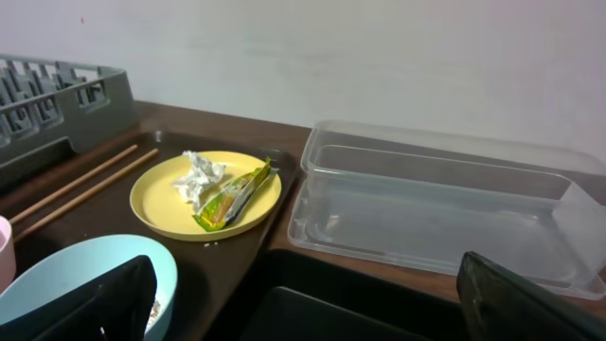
> Is the pixel column number of the plate near (x=161, y=208) lower than that of the image's centre column?
Yes.
> If the camera had to face away from the blue bowl near (x=91, y=257), which way would it rotate, left or right?
Right.
> To slide the white tissue toward the centre of the photo, which side of it should you push on, left or right?
Left.
> Which side of the white tissue do I put my fingers on to slide it closer to the gripper, right or left, in the camera view?
Left.
> To centre the plate near (x=161, y=208) in the photo, should the plate near (x=161, y=208) be slid right or left, as seen from the camera?
Right.
